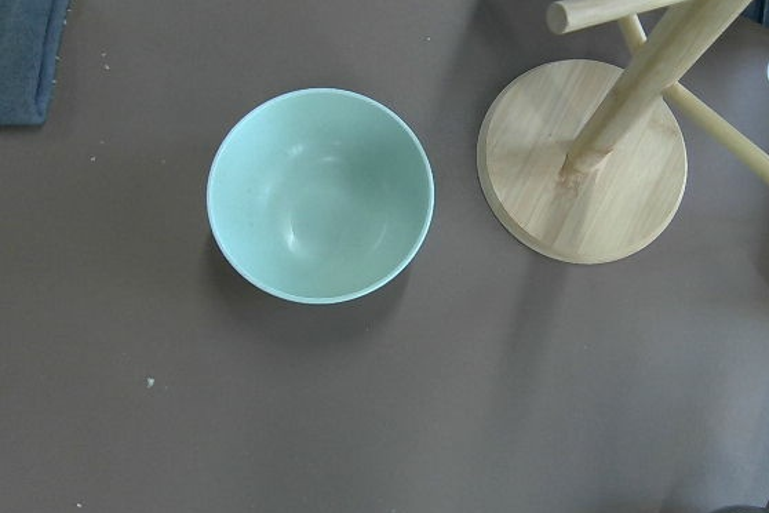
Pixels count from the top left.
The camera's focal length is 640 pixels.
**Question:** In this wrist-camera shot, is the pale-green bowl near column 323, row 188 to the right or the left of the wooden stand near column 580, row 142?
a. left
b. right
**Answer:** a

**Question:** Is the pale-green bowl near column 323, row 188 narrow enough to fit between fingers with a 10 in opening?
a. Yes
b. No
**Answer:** a

